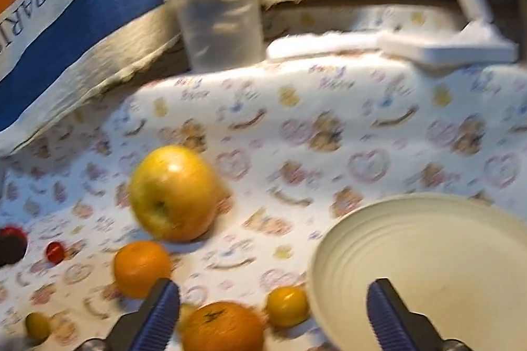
[request] Looking at the picture, what's the actual width of the apple at pixel (176, 191) in centimeters? No need to be exact.
[reply] Close to 9 cm.
[request] Tell me the distance from the viewpoint to the plate. Answer in centimeters. No need to be exact.
[reply] It's about 22 cm away.
[request] In this picture, how far from the camera is the apple at pixel (176, 191) in centimeters? No need to be exact.
[reply] The camera is 27 cm from the apple at pixel (176, 191).
[request] Distance between the plate at pixel (461, 261) and the apple at pixel (176, 191) please
Answer in centimeters. No need to be exact.
[reply] They're about 24 cm apart.
